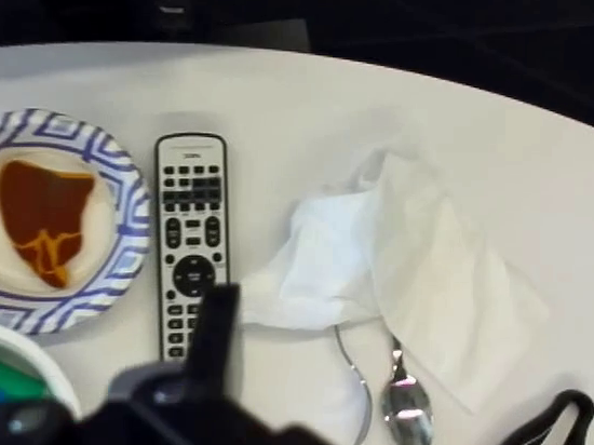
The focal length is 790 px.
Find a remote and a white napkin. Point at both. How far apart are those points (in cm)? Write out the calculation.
Remote: at (190, 152), depth ≈ 56.1 cm
White napkin: at (387, 257), depth ≈ 57.2 cm
Offset across the image ≈ 15.9 cm
Depth offset = 57.2 − 56.1 = 1.1 cm
Total distance = √(offset across the image² + depth offset²) = √(15.9² + 1.1²) = 15.9 cm
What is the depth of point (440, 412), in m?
0.616
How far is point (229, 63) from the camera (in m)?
0.586
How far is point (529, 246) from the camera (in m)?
0.628
